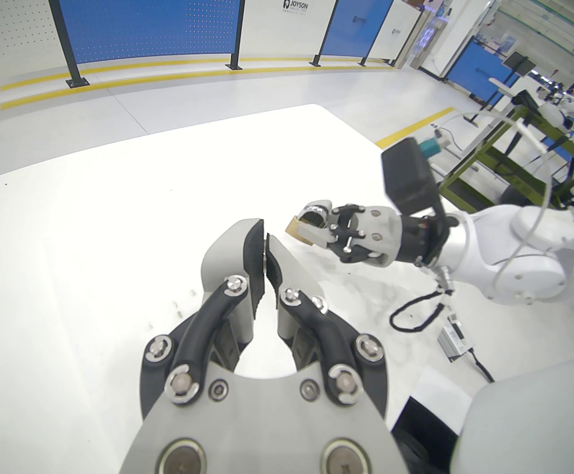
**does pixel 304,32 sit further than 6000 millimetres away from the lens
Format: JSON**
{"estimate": false}

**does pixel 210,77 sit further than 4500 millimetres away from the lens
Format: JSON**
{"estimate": false}

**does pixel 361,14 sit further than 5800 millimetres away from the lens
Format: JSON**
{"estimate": false}

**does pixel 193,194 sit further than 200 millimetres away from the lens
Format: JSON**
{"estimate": true}

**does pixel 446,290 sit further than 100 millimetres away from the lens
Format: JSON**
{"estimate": true}

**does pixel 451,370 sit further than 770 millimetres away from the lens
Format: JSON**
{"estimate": true}

